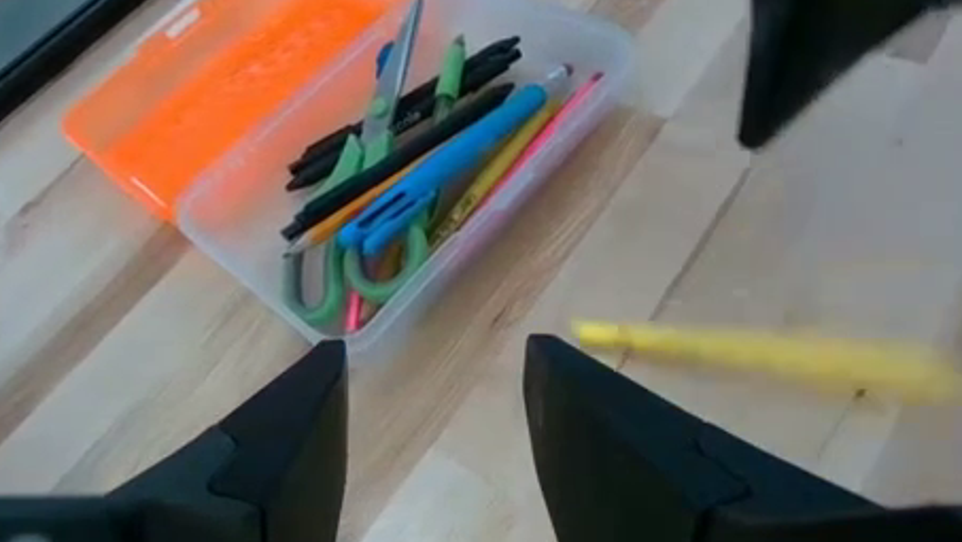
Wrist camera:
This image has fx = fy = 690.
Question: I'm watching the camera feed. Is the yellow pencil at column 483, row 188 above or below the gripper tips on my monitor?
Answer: In the photo, the yellow pencil at column 483, row 188 is above the gripper tips.

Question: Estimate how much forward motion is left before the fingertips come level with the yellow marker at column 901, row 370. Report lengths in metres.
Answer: Only counting the approach direction, the yellow marker at column 901, row 370 is forward of the fingertip plane by 0.126 m.

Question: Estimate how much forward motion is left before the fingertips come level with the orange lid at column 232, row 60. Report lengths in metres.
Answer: Only counting the approach direction, the orange lid at column 232, row 60 is forward of the fingertip plane by 0.376 m.

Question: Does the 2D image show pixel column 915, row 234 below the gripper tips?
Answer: No.

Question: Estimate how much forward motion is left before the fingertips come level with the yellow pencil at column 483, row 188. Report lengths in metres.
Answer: Only counting the approach direction, the yellow pencil at column 483, row 188 is forward of the fingertip plane by 0.225 m.

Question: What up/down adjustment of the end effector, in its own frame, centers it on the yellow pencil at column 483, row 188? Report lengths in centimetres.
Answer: In the end effector's frame, the vertical correction needed to align with the yellow pencil at column 483, row 188 is 2.9 cm down.

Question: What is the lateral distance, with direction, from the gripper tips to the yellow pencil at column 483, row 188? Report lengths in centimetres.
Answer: Relative to the jaws, the side-to-side position of the yellow pencil at column 483, row 188 is 3.8 cm right.

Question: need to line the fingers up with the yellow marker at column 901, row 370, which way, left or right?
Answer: To bring the tool in line with the yellow marker at column 901, row 370, nudge it right.

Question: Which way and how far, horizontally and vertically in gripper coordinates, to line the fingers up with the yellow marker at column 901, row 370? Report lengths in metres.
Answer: The alignment correction needed for the yellow marker at column 901, row 370 in the end effector's frame is 0.182 m right and 0.072 m down.

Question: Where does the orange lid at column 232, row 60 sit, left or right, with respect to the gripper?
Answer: With the gripper as reference, the orange lid at column 232, row 60 sits to the left.

